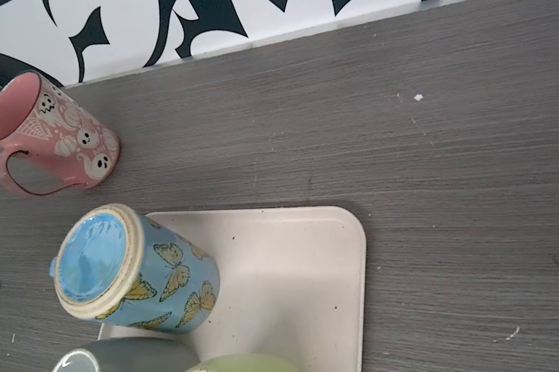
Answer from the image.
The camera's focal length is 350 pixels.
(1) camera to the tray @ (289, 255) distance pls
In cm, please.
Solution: around 32.9cm
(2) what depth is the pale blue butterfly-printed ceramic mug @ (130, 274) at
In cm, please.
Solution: around 24.8cm
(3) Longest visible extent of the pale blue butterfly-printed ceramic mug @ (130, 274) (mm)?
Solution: around 135mm
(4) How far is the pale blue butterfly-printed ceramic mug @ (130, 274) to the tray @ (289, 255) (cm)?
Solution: around 14.0cm
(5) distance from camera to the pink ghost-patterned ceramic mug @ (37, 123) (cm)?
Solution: around 37.2cm
